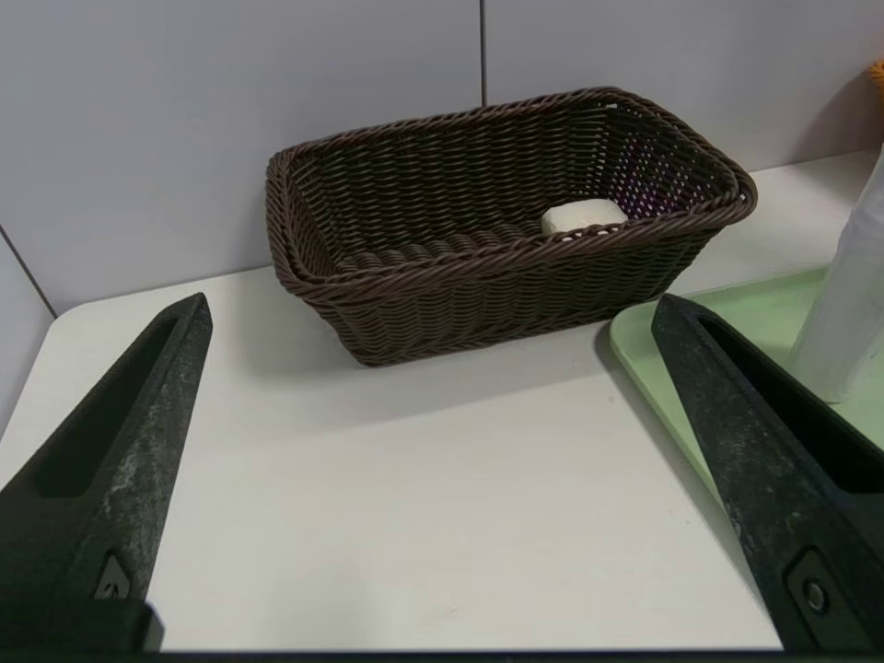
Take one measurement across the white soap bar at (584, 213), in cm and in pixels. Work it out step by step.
True size ≈ 6.0 cm
Opposite edges: (541, 221), (620, 208)
Size in the image = √((620 - 541)² + (221 - 208)²) = 80 px
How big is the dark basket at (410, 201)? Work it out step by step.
True size ≈ 29.2 cm
Opposite edges: (274, 264), (750, 177)
Size in the image = √((750 - 274)² + (264 - 177)²) = 484 px
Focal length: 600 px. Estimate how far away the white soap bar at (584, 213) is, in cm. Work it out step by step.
Distance = focal length × true size / size in the image = 600 × 6.0 / 80 = 45.0 cm
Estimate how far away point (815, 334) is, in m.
0.32
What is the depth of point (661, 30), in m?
0.46
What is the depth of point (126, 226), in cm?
50.1
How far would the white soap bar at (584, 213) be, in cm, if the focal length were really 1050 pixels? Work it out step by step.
Distance = focal length × true size / size in the image = 1050 × 6.0 / 80 = 78.8 cm
